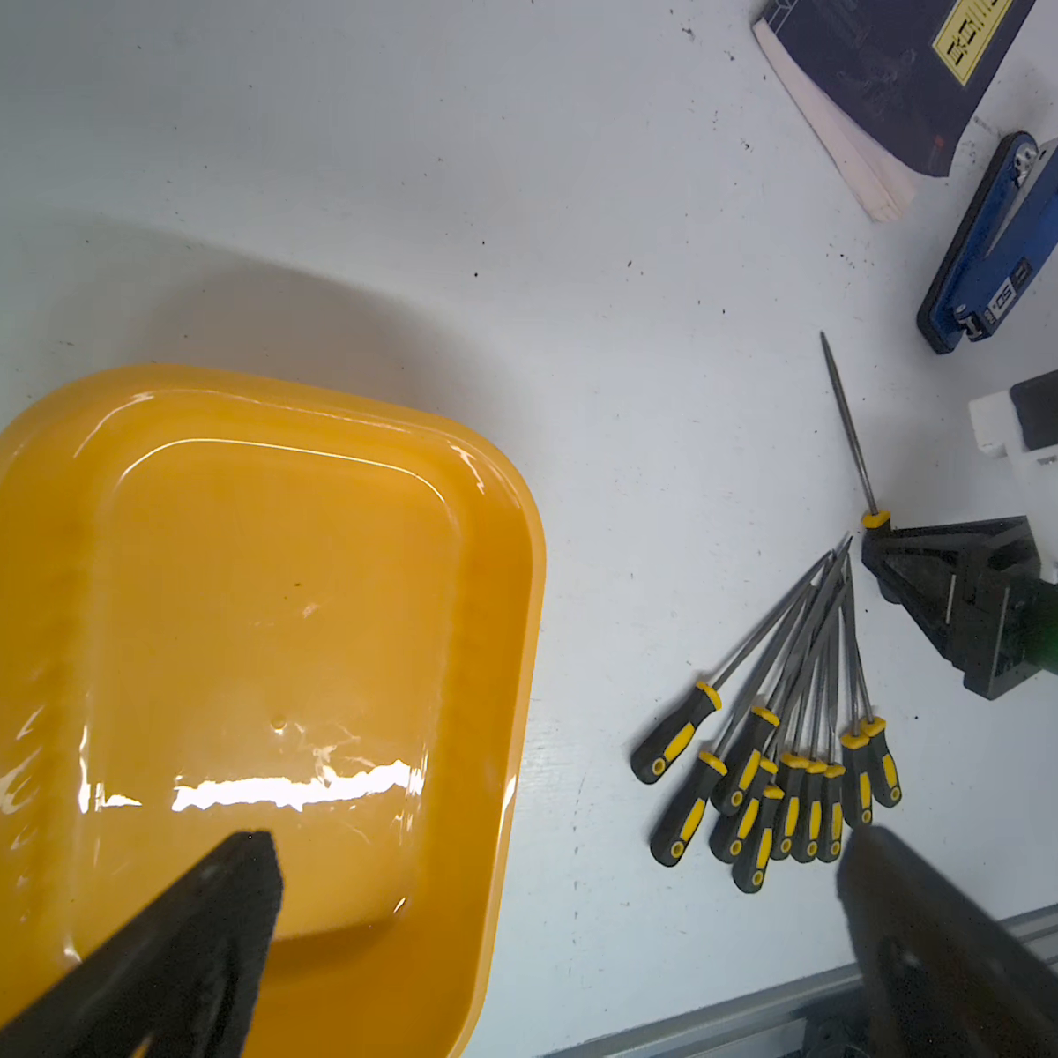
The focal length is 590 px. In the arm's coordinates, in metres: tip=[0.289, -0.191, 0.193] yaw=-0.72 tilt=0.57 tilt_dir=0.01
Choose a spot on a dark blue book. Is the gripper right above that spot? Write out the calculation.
Dark blue book: at (904, 60)
Where the gripper would land: (380, 605)
Gap right in the image ~ 0.295 m
Gap up in the image ~ 0.269 m
Image right, in the arm's axes = (cos(yaw), sin(yaw)) = (cos(-0.72), sin(-0.72)) = (0.752, -0.659)
Image up, in the arm's axes = (-sin(yaw), cos(yaw)) = (0.659, 0.752)
Move = gap right * image right + gap up * image up = 0.295 * (0.752, -0.659) + 0.269 * (0.659, 0.752) = (0.399, 0.008) m
Target = tip + move = (0.289, -0.191) + (0.399, 0.008) = (0.688, -0.183) m
Distance to move = sqrt(0.399**2 + 0.008**2) = 0.399 m
Lined up (within 0.02 m)? 0.399 >= 0.02, so no
